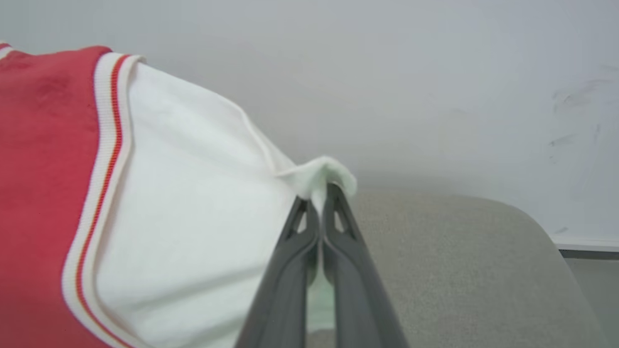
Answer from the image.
Q1. Estimate how far from the lens point (300,140) is.
A1. 597 mm

Q2. Could you work out the distance between point (571,37) and point (421,105)?
A2. 238 mm

Q3. Point (442,335) vs point (421,105): is the first one farther from the camera?
A3. no

Q4. What's the range from the camera to point (435,277)?
A4. 364 mm

Q5. Depth comparison between point (571,37) and point (426,177): which is farther?
A5. point (426,177)

Q6. need distance point (300,140) to point (426,177)
A6. 275 mm

Q7. How far does the camera sit from point (303,98)?
A7. 539 mm

